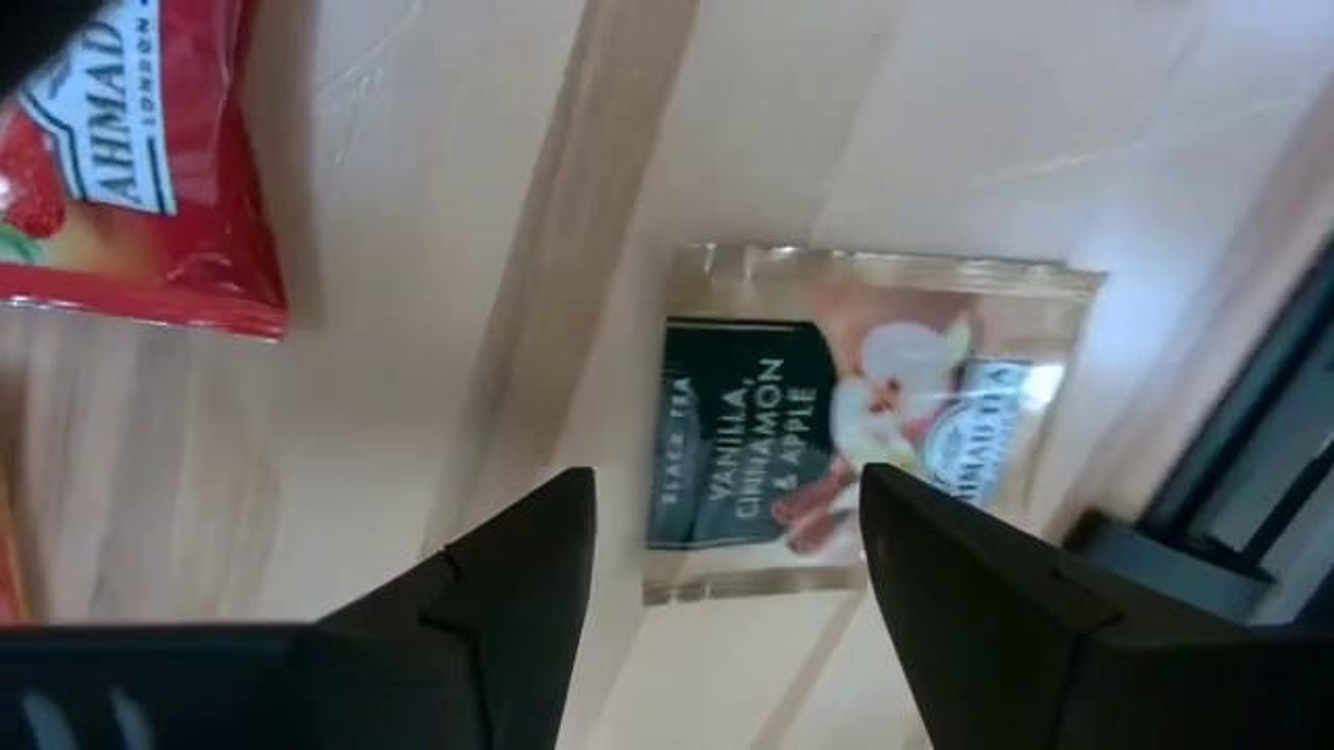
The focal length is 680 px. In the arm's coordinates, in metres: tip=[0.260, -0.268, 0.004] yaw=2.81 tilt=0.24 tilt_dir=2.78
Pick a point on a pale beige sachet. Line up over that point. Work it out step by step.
Pale beige sachet: pixel (855, 419)
Where the gripper would land: (713, 469)
Offset right in the picture ≈ 0.026 m
Offset up in the picture ≈ 0.007 m
Picture right, in the arm's axes = (cos(yaw), sin(yaw)) = (cos(2.81), sin(2.81)) = (-0.946, 0.326)
Picture up, in the arm's axes = (-sin(yaw), cos(yaw)) = (-0.326, -0.946)
Move = offset right × picture right + offset up × picture up = 0.026 × (-0.946, 0.326) + 0.007 × (-0.326, -0.946) = (-0.027, 0.002) m
Target = tip + move = (0.260, -0.268) + (-0.027, 0.002) = (0.233, -0.266) m
Length of the move = √((-0.027)² + 0.002²) = 0.027 m
Already lined up (within 0.02 m)? 0.027 ≥ 0.02, so no
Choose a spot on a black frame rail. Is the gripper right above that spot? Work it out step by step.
Black frame rail: pixel (1230, 459)
Where the gripper would land: (713, 469)
Offset right in the picture ≈ 0.118 m
Offset up in the picture ≈ -0.011 m
Picture right, in the arm's axes = (cos(yaw), sin(yaw)) = (cos(2.81), sin(2.81)) = (-0.946, 0.326)
Picture up, in the arm's axes = (-sin(yaw), cos(yaw)) = (-0.326, -0.946)
Move = offset right × picture right + offset up × picture up = 0.118 × (-0.946, 0.326) + (-0.011) × (-0.326, -0.946) = (-0.108, 0.049) m
Target = tip + move = (0.260, -0.268) + (-0.108, 0.049) = (0.152, -0.219) m
Length of the move = √((-0.108)² + 0.049²) = 0.119 m
Lined up (within 0.02 m)? 0.119 ≥ 0.02, so no
